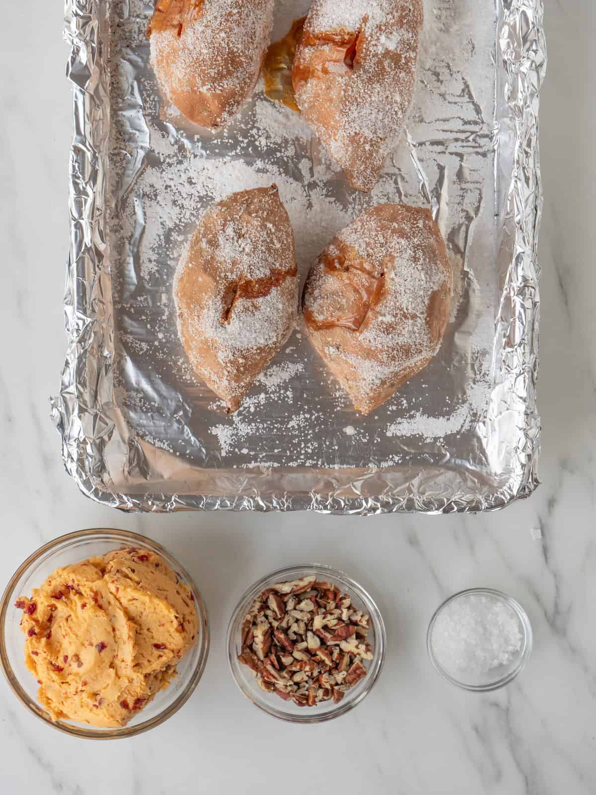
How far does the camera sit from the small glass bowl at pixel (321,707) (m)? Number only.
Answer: 0.558
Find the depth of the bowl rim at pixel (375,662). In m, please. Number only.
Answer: 0.556
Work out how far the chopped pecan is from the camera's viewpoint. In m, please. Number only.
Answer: 0.550
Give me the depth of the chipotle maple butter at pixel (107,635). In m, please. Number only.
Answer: 0.511
